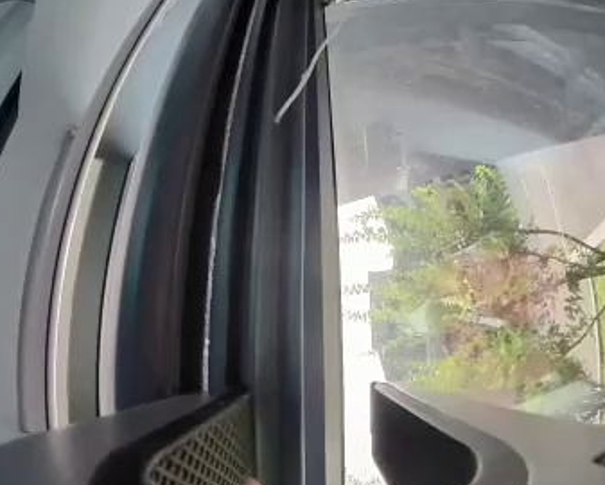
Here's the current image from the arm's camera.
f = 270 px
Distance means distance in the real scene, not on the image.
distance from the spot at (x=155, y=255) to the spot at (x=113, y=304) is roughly 3.9 centimeters
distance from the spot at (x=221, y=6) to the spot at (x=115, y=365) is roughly 26.2 centimeters
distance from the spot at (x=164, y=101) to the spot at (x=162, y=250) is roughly 9.3 centimeters
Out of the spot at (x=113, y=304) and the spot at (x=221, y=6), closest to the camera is the spot at (x=113, y=304).
